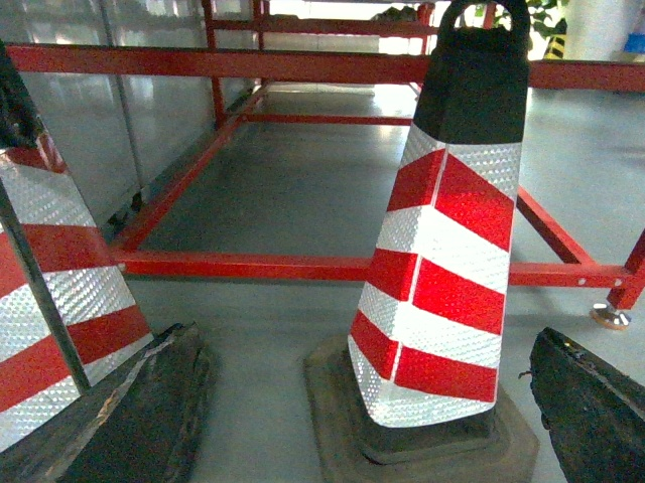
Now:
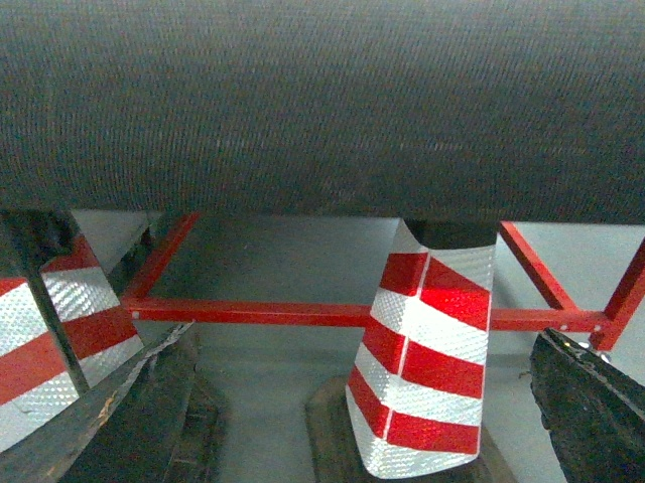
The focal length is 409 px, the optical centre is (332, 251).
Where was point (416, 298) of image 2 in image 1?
[431, 206]
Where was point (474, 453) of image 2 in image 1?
[491, 401]
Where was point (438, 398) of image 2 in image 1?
[453, 331]
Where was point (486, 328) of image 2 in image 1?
[508, 250]
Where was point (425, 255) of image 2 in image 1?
[442, 152]
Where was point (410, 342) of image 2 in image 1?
[423, 261]
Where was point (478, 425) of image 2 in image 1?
[496, 367]
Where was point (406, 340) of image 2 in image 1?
[419, 259]
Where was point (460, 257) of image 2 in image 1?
[481, 154]
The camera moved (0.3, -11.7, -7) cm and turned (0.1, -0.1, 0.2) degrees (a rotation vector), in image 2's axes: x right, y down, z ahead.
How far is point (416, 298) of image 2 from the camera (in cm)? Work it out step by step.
In image 1: (431, 206)
Lens distortion: small
Without the rotation = (431, 206) rotated by (-0.1, 0.1, -0.2) degrees = (432, 206)
Disparity in y = 206 - 298 = -92 px
Pixels from centre = 206 - 251 = -45 px
Depth = (focal length * move down - pixels from centre * move ahead) / disparity = (409 * (-11.7) - (-45) * (-7)) / (-92) = (-4785.3 - 315) / (-92) = -5100.3 / (-92) = 55.4 cm
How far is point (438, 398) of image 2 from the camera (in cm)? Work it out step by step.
In image 1: (453, 331)
Lens distortion: small
Without the rotation = (453, 331) rotated by (-0.1, 0.1, -0.2) degrees = (454, 331)
Disparity in y = 331 - 398 = -67 px
Pixels from centre = 331 - 251 = 80 px
Depth = (focal length * move down - pixels from centre * move ahead) / disparity = (409 * (-11.7) - 80 * (-7)) / (-67) = (-4785.3 - (-560)) / (-67) = -4225.3 / (-67) = 63.1 cm
